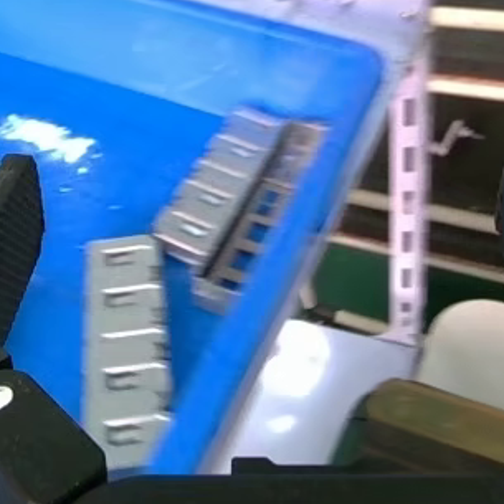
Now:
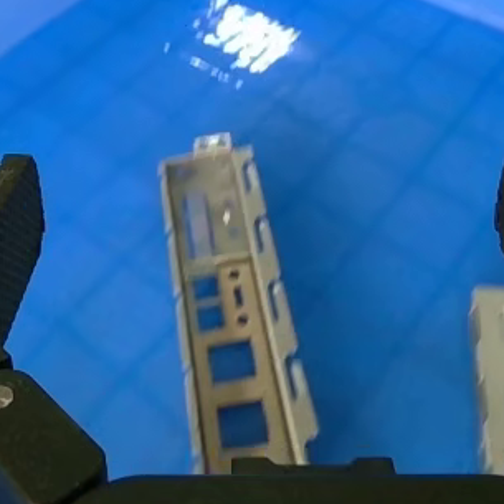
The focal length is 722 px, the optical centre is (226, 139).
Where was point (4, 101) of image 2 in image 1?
out of view
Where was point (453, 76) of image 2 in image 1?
[102, 124]
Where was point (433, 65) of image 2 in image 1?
[89, 119]
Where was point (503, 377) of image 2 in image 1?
[103, 289]
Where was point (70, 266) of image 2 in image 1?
out of view
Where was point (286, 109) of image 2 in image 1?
out of view
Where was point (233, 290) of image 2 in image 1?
out of view
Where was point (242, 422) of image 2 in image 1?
out of view
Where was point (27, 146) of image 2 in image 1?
out of view
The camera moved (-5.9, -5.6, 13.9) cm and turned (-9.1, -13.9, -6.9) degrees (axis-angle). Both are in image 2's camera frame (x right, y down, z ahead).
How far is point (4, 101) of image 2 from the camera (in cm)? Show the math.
Same point in image 1: out of view, so can't triangulate
Depth ≈ 32.1 cm
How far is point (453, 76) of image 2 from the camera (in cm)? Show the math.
Same point in image 1: (102, 124)
Lens distortion: small
Corrected for the turn = (102, 124) rotated by (9.1, 13.9, 6.9) degrees = (288, 4)
Disparity in x = 288 - 453 = -165 px
Pixels from centre = 288 - 226 = 62 px
Depth = (focal length × move right - pixels from centre × move ahead) / disparity = (722 × (-5.9) - 62 × 13.9) / (-165) = (-4259.8 - 861.8) / (-165) = -5121.6 / (-165) = 31.0 cm
